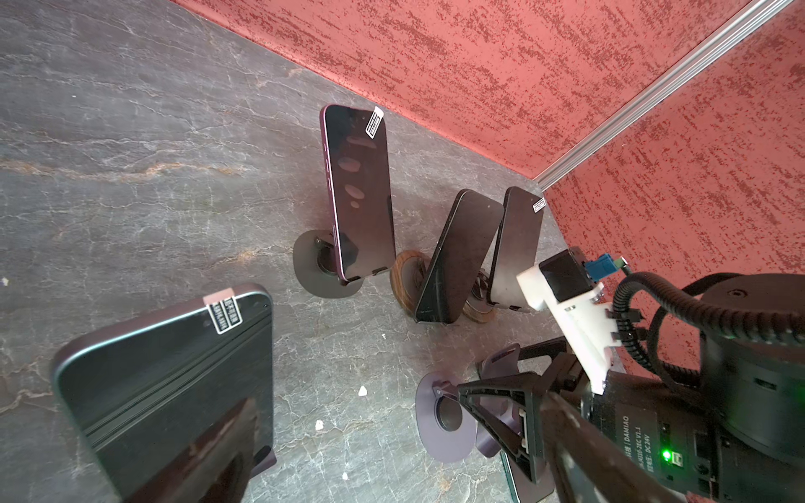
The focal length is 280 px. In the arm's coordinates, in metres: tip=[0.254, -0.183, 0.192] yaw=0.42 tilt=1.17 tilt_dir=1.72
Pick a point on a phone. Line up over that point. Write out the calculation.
Phone: at (356, 152)
Spot straight below the gripper: (271, 447)
Gap right in the picture ≈ -0.001 m
Gap up in the picture ≈ 0.204 m
Picture right, in the arm's axes = (cos(yaw), sin(yaw)) = (cos(0.42), sin(0.42)) = (0.913, 0.408)
Picture up, in the arm's axes = (-sin(yaw), cos(yaw)) = (-0.408, 0.913)
Move = gap right × picture right + gap up × picture up = -0.001 × (0.913, 0.408) + 0.204 × (-0.408, 0.913) = (-0.084, 0.186) m
New position = tip + move = (0.254, -0.183) + (-0.084, 0.186) = (0.170, 0.003) m
Distance to move = √((-0.084)² + 0.186²) = 0.204 m
Lined up already (within 0.02 m)? 0.204 ≥ 0.02, so no
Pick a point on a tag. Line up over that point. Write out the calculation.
Tag: at (375, 117)
Spot straight below the gripper: (271, 447)
Gap right in the picture ≈ 0.008 m
Gap up in the picture ≈ 0.241 m
Picture right, in the arm's axes = (cos(yaw), sin(yaw)) = (cos(0.42), sin(0.42)) = (0.913, 0.408)
Picture up, in the arm's axes = (-sin(yaw), cos(yaw)) = (-0.408, 0.913)
Move = gap right × picture right + gap up × picture up = 0.008 × (0.913, 0.408) + 0.241 × (-0.408, 0.913) = (-0.091, 0.223) m
New position = tip + move = (0.254, -0.183) + (-0.091, 0.223) = (0.163, 0.040) m
Distance to move = √((-0.091)² + 0.223²) = 0.241 m
Lined up already (within 0.02 m)? 0.241 ≥ 0.02, so no
